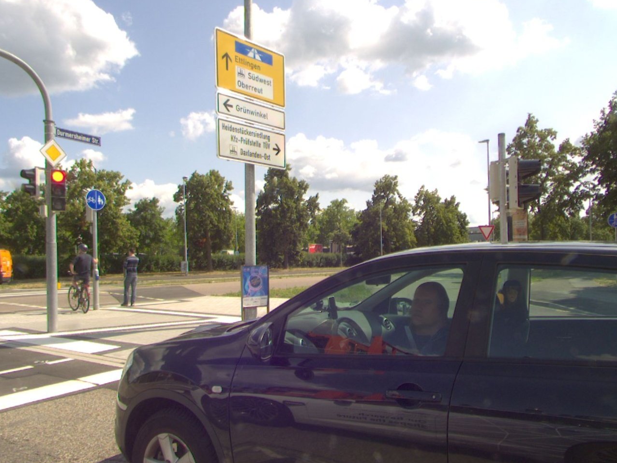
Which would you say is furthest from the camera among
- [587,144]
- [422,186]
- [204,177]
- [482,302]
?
[422,186]

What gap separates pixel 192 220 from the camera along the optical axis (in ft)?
153

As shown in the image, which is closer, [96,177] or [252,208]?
[96,177]

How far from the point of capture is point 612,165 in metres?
33.1

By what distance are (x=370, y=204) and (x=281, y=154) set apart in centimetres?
5913

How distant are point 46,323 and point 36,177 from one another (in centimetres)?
346

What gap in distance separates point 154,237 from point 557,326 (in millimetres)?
49950

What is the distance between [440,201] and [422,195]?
3.39m

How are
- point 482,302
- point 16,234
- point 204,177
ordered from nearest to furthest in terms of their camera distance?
point 482,302 → point 204,177 → point 16,234

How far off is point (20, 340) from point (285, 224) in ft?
140

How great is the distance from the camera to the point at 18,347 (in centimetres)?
799

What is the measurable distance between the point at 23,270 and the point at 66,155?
121 ft

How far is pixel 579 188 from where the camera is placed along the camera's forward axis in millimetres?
34817

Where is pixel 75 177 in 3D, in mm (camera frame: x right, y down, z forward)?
(-19684, -4362, 40504)

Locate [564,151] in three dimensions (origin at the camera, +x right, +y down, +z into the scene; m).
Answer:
(18.49, -5.54, 34.51)

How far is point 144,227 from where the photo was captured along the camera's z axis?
154ft

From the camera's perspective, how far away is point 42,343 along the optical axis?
331 inches

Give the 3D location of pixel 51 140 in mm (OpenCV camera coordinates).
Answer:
(-5227, -1774, 9784)

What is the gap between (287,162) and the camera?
433 inches

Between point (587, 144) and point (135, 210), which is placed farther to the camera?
point (135, 210)

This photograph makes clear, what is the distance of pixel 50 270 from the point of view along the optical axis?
4242 cm

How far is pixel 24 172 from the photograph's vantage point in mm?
9460

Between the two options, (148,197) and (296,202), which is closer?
(148,197)
